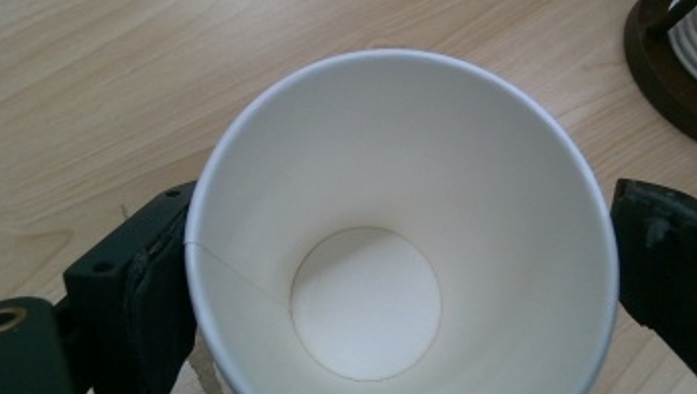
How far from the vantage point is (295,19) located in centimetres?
20.6

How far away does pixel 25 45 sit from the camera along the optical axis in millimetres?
194

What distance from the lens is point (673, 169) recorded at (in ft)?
0.607

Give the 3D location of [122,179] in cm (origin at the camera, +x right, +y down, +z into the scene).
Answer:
(-8.6, -0.7, 17.3)

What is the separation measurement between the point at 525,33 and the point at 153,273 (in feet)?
0.669

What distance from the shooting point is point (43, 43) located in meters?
0.194

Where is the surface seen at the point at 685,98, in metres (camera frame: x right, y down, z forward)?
(0.148, -0.043, 0.185)

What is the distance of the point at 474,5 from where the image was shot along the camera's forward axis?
0.215 meters

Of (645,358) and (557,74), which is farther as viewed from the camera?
(557,74)

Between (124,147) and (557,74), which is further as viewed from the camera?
(557,74)

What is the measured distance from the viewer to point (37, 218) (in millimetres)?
166

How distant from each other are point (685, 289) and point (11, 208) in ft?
0.675

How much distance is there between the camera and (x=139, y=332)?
66 millimetres

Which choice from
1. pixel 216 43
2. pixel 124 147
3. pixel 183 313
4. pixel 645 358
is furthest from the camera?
pixel 216 43

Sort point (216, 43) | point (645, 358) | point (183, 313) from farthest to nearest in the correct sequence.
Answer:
point (216, 43) > point (645, 358) > point (183, 313)

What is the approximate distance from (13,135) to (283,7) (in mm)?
124

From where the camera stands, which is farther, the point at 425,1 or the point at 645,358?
the point at 425,1

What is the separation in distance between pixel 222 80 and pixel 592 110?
165mm

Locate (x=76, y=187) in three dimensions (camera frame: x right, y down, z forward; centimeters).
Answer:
(-10.3, -0.3, 17.1)

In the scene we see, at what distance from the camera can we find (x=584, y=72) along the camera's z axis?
0.665 ft

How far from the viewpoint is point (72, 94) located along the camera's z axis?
18.6 cm

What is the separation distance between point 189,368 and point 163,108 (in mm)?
103

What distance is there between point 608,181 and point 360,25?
0.429 ft
